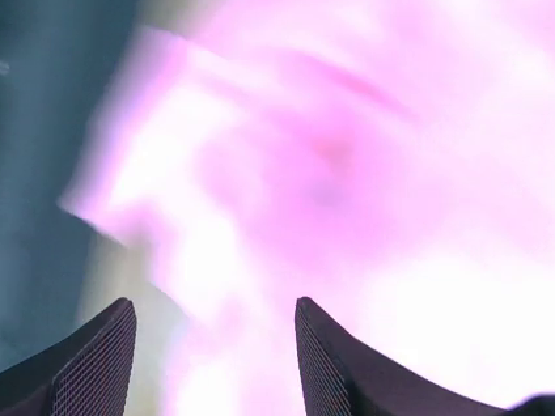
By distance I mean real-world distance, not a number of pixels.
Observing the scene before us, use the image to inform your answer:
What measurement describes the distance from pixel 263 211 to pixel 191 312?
0.182ft

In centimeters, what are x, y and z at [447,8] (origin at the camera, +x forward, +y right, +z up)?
(19.4, 6.0, 7.1)

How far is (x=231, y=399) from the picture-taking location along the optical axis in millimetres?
224

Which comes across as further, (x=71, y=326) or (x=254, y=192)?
(x=71, y=326)

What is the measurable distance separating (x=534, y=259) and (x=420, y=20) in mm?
97

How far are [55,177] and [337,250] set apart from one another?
0.429 ft

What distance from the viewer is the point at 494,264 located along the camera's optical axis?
0.652 feet

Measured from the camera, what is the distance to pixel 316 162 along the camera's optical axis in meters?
0.208

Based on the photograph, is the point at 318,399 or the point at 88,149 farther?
the point at 88,149

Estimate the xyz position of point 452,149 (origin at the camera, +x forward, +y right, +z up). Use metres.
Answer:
(0.198, 0.064, 0.021)

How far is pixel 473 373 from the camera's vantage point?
0.203m

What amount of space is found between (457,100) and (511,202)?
0.138ft

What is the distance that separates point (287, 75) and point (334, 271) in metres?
0.080

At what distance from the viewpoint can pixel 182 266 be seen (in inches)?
8.77

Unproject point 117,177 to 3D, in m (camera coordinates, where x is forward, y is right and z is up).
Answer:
(0.225, -0.071, 0.014)

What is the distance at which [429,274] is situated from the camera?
203 mm

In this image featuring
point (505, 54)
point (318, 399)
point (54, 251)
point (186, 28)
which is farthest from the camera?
point (54, 251)

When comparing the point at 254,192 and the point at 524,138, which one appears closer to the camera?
the point at 524,138

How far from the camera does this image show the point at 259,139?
0.211 metres

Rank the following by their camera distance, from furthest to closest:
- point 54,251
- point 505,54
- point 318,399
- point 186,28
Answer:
point 54,251 > point 186,28 > point 505,54 > point 318,399

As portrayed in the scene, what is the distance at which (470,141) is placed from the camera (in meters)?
0.197

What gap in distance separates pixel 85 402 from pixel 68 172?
0.155m

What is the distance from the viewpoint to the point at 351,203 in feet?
0.678
